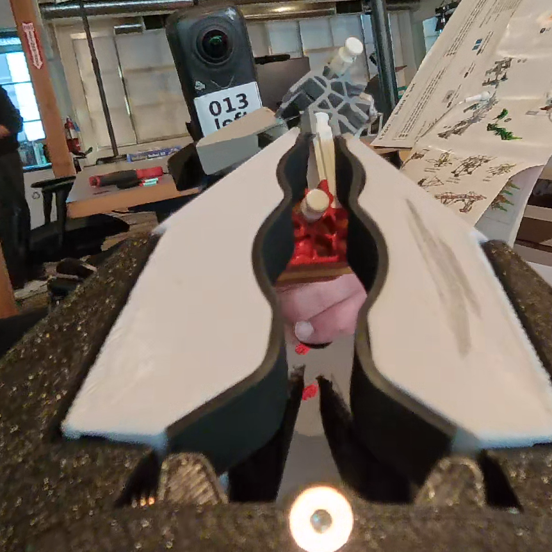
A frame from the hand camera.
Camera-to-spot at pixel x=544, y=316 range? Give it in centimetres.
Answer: 7.8
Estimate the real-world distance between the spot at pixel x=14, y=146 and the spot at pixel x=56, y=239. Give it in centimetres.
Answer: 55.1
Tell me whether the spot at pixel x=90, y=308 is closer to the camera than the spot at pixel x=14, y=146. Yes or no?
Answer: Yes.
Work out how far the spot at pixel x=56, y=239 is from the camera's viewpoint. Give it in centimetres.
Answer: 253.2
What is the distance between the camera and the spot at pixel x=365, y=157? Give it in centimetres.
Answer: 11.6
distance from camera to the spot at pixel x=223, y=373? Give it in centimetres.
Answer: 7.4
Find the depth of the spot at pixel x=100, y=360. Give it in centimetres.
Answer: 7.8
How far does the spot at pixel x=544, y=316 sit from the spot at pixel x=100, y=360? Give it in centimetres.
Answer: 6.6
